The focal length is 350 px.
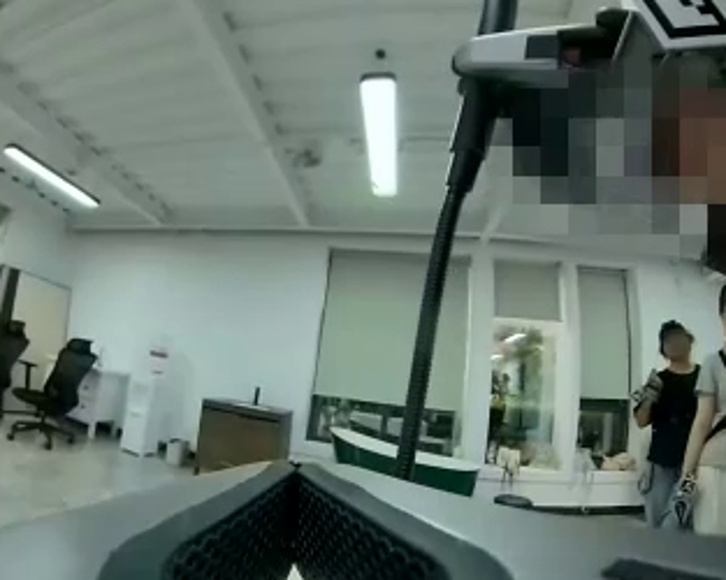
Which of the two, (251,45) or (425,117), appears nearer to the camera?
(251,45)

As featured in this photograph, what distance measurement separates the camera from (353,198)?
3.573 m

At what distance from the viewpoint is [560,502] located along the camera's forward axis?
10.024 feet

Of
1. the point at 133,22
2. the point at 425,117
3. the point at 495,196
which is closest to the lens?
the point at 133,22

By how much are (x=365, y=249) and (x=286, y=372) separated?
1.622 metres

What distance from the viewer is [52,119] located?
2141 millimetres

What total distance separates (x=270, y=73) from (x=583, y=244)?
11.710ft

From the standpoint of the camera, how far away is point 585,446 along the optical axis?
3.356m

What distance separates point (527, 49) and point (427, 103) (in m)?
2.355

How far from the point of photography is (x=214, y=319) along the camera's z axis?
3.744 m

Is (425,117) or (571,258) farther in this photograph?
(571,258)

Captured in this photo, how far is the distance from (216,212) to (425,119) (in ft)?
8.918

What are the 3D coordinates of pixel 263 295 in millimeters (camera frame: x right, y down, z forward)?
(-1112, 64, 3818)

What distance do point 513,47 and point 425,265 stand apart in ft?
12.445

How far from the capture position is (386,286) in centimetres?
388.7

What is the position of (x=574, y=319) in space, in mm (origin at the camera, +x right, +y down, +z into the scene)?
(2290, 301, 3641)

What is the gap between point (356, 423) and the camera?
11.527ft

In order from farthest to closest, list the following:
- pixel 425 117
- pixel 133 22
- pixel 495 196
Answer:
pixel 495 196
pixel 425 117
pixel 133 22

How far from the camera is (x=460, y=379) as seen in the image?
3.627 metres

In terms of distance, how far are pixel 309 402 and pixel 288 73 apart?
297.6 cm

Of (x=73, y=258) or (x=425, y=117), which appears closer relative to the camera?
(x=425, y=117)

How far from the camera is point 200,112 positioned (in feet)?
7.708

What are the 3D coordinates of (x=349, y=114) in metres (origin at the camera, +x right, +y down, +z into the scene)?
(-0.069, -1.262, 2.392)
